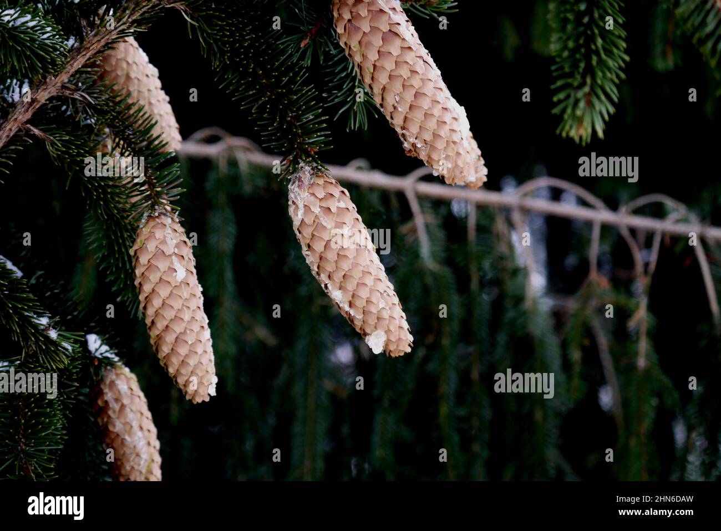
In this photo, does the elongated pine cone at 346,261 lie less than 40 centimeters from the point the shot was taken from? No
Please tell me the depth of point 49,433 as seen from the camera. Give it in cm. 59.7 centimeters
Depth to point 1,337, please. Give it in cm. 63.8 centimeters
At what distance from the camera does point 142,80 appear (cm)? 64.2 centimeters
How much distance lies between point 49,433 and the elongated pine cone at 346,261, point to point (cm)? 21.9 centimeters
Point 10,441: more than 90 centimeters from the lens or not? No
